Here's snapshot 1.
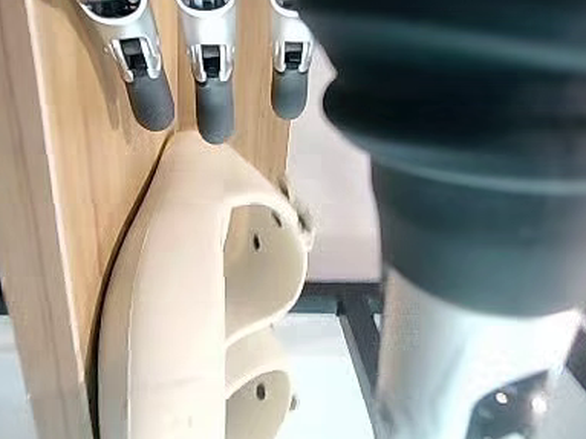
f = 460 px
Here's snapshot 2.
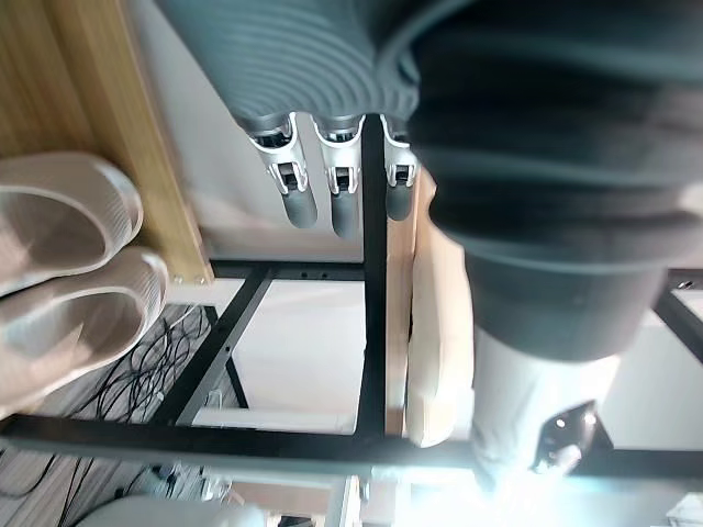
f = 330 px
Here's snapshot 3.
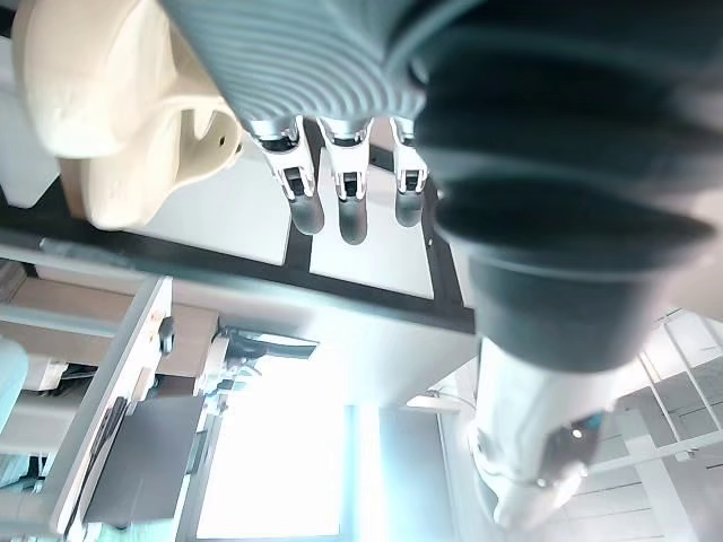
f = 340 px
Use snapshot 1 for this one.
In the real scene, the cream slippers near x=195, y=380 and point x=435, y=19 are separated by 8.5 cm, point to point.
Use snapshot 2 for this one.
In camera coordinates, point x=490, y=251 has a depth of 5.6 cm.
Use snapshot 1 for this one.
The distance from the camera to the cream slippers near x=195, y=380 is 10.2 cm.
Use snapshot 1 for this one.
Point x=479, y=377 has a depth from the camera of 6.6 cm.
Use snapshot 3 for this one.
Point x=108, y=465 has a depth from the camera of 82.7 cm.
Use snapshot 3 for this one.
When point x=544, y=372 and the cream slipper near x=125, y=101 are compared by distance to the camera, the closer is point x=544, y=372.
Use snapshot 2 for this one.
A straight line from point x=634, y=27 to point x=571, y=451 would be 7.9 cm long.
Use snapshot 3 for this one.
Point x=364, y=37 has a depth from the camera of 5.5 cm.
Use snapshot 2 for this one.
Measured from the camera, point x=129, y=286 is 32.3 cm away.
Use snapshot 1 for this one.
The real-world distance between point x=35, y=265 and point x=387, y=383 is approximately 6.2 cm.
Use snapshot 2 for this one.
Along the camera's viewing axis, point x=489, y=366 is 7.1 cm out.
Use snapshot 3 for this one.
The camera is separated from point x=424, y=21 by 5.1 cm.
